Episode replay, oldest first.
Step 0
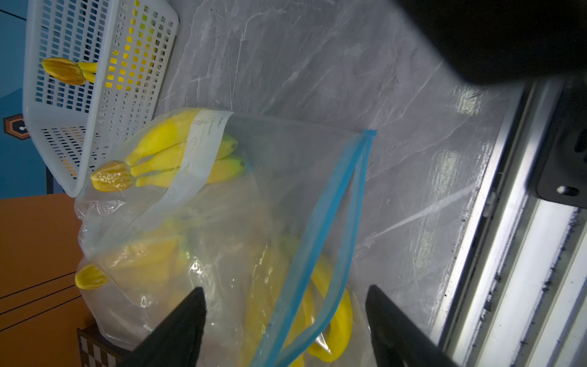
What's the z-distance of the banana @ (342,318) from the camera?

About 22.0 cm

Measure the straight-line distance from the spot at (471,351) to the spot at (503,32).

About 27.2 cm

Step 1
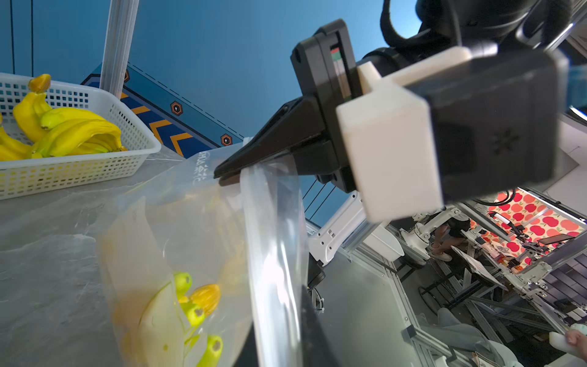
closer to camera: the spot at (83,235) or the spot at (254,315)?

The spot at (254,315)

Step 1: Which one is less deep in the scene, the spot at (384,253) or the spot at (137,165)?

The spot at (137,165)

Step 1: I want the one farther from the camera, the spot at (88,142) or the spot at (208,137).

The spot at (208,137)

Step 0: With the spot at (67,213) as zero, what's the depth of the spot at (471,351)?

About -30.1 cm

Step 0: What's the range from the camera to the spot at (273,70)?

About 26.7 cm

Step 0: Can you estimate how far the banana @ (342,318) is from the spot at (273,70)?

About 28.5 cm

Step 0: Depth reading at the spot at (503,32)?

About 17.1 cm

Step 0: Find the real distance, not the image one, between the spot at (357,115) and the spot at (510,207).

About 15.4 cm

